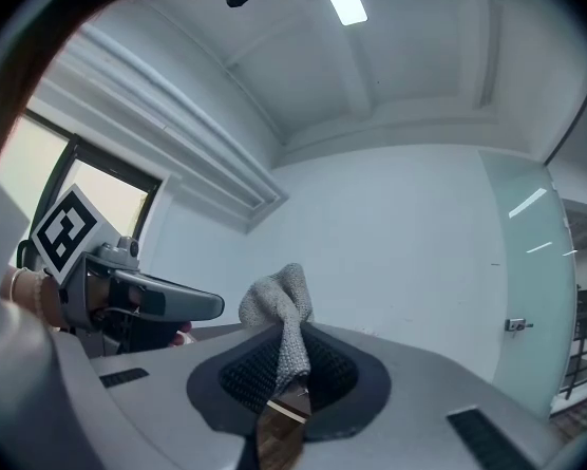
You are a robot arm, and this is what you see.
Which one is more in the foreground, pixel (x=182, y=171) or pixel (x=288, y=180)? Pixel (x=182, y=171) is nearer the lens.
which one closer to camera, pixel (x=271, y=287) or pixel (x=314, y=126)? pixel (x=271, y=287)
I'd like the distance from the camera to pixel (x=335, y=160). In centimetres, please. It's 174 centimetres away.
Is pixel (x=252, y=300) nearer than 20 centimetres to the camera or not? True or false? True
depth from camera for pixel (x=242, y=221)
In centimetres, please. The camera is 198 centimetres from pixel (x=242, y=221).
How far does pixel (x=242, y=221) sit from pixel (x=252, y=300) (centimetres)? 196 centimetres or so.
